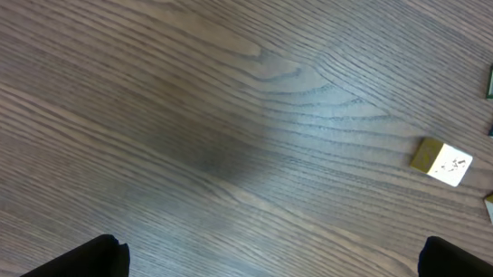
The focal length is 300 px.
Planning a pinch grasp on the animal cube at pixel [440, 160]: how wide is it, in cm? 2.9
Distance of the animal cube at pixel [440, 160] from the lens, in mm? 251
